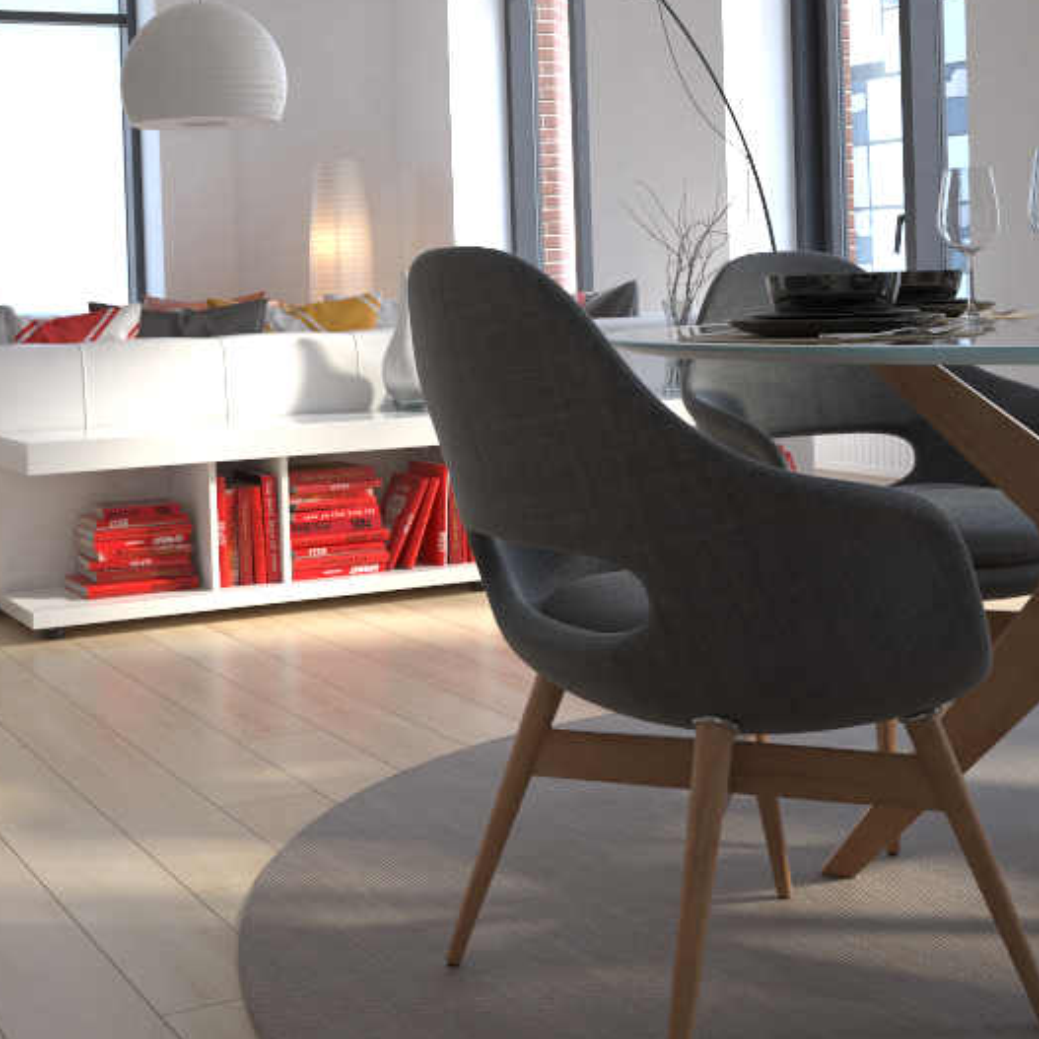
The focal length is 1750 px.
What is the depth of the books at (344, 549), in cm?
478.7
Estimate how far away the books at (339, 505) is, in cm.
480.2
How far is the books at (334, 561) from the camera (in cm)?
478.5
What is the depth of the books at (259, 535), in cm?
472.7
